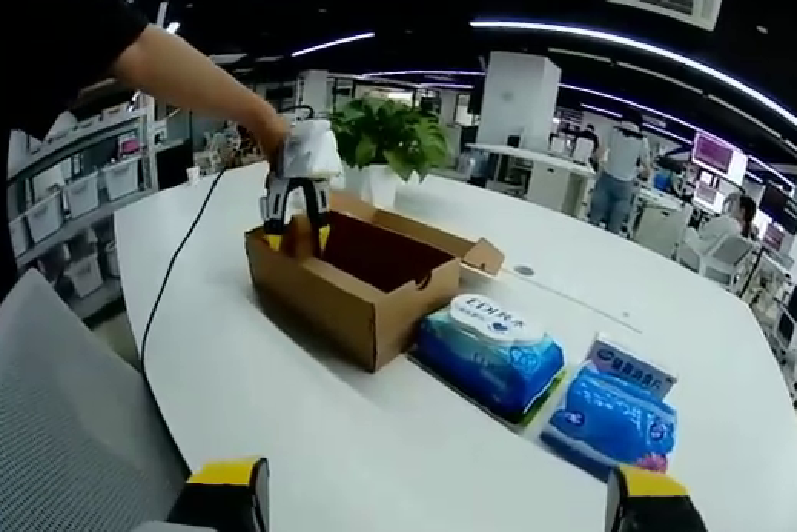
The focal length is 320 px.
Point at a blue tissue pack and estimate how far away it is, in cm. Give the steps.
Position in the image: (479, 346)
Edges: (431, 314), (545, 390)
Size in pixels = sqrt((545 - 431)**2 + (390 - 314)**2) = 137 px
Actual size ~ 14.5 cm
Depth = focal length * actual size / size in pixels = 320 * 14.5 / 137 = 33.9 cm
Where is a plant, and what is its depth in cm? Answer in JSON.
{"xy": [390, 133], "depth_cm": 67.9}
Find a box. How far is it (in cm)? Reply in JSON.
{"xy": [387, 269], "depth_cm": 47.7}
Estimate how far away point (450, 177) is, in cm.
338.7
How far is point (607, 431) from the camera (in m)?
0.254
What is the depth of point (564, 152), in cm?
460.8
